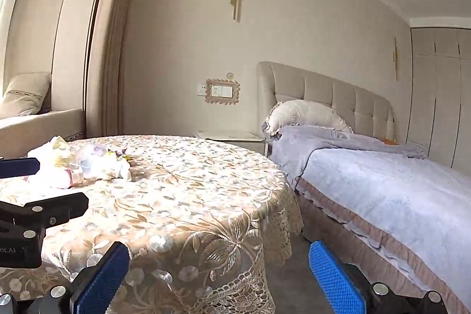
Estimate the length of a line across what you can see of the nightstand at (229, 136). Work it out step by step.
True span ≈ 46.0 cm
Edge pixels: (208, 131), (267, 147)
Span in pixels = √((267 − 208)² + (147 − 131)²) = 61 px
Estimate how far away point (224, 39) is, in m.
1.51
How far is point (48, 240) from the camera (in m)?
0.19
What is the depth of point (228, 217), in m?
0.28
